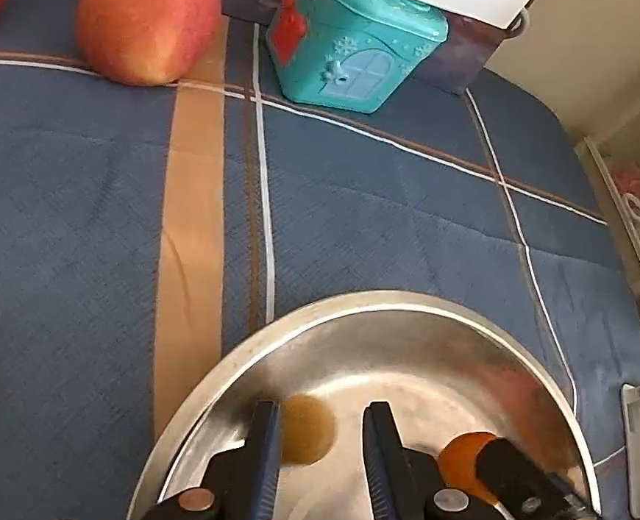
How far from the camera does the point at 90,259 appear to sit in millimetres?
154

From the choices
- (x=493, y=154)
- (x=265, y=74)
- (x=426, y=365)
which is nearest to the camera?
(x=426, y=365)

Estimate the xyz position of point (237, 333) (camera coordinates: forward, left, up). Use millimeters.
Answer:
(168, 32, -28)

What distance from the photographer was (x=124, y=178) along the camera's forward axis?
0.176 m

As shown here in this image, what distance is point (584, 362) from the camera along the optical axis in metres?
0.277

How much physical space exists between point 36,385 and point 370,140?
22.2 cm

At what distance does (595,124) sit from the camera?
19.37 inches

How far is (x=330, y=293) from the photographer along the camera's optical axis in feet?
0.640

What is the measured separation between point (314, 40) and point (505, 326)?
0.194 meters

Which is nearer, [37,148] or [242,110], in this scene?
[37,148]

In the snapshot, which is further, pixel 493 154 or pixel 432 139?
pixel 493 154

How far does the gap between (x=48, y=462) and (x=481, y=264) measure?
247 millimetres

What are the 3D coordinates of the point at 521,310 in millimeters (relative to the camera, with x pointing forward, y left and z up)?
(265, -127, -30)

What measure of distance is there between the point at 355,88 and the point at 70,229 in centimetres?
17.7

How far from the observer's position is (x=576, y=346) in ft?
0.921

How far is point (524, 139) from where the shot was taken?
38.9 centimetres

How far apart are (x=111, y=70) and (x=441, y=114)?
9.44 inches

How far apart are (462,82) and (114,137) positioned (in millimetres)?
286

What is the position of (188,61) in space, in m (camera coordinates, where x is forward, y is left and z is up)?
(0.204, 0.065, 0.100)

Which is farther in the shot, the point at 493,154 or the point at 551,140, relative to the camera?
the point at 551,140

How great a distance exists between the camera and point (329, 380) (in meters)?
0.177

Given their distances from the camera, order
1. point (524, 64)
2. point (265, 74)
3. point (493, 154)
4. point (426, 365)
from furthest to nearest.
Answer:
point (524, 64), point (493, 154), point (265, 74), point (426, 365)

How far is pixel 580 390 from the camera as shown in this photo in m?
0.261
